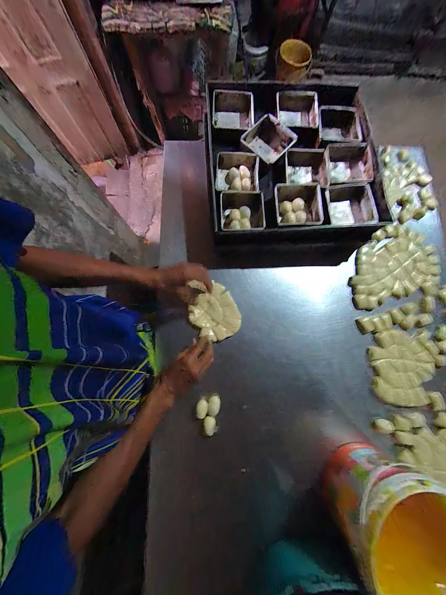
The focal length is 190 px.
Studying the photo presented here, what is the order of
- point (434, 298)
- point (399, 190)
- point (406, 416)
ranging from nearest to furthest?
1. point (406, 416)
2. point (434, 298)
3. point (399, 190)

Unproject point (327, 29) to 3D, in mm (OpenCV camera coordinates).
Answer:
(877, -2240, 1601)

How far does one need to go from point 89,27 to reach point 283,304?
5.275ft

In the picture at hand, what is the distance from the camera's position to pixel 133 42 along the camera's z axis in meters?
1.160

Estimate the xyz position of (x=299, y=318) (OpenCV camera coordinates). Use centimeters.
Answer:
(21.6, 6.0, 54.2)

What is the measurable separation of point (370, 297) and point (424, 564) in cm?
53.7

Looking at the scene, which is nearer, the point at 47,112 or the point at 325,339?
the point at 325,339

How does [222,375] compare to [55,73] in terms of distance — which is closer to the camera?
[222,375]

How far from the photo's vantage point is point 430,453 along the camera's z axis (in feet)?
1.549

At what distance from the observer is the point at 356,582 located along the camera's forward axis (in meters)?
0.315

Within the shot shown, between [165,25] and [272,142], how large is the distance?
99.6 centimetres

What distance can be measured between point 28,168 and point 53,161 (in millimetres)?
159

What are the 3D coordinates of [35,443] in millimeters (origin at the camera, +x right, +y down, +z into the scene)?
(-182, 141, 185)

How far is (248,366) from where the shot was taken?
0.520 meters

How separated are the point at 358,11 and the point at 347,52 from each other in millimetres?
203

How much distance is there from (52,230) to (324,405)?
3.309ft

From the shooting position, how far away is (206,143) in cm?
60.0

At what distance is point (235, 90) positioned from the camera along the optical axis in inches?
21.16

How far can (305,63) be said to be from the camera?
1558 mm

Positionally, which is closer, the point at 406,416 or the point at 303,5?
the point at 406,416

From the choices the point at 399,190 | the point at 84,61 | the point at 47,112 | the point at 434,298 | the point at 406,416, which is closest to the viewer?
the point at 406,416

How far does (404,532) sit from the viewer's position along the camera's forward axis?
409 mm

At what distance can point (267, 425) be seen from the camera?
493mm
